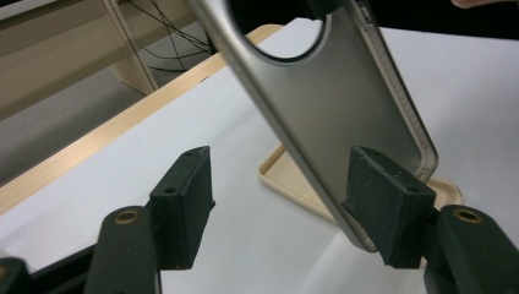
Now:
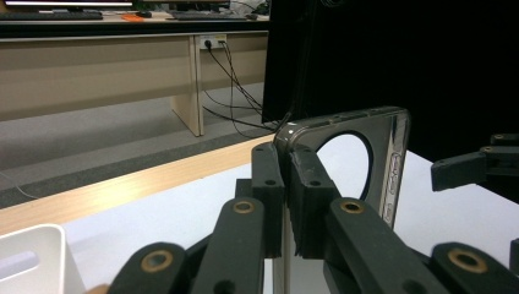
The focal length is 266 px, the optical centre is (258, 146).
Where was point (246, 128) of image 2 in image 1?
hidden
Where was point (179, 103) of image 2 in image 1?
[124, 72]
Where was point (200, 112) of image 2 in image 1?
[148, 72]
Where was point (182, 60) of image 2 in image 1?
[103, 21]
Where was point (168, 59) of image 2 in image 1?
[86, 24]
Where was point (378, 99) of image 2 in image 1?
out of view
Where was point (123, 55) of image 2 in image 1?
[30, 36]
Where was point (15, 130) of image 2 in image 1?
out of view
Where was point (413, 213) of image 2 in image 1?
hidden
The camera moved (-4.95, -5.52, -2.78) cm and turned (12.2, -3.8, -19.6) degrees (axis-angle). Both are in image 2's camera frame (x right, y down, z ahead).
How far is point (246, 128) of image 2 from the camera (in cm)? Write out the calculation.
Match in image 1: hidden, so can't triangulate
Estimated depth ≈ 202.3 cm
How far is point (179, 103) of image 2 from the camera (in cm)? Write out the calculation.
Match in image 1: (124, 72)
Lens distortion: small
With the camera's turn undone = (124, 72) rotated by (-12.2, 3.8, 19.6) degrees = (172, 96)
Disparity in x = 172 - 179 = -7 px, too small to triangulate
Estimated depth ≈ 200.2 cm
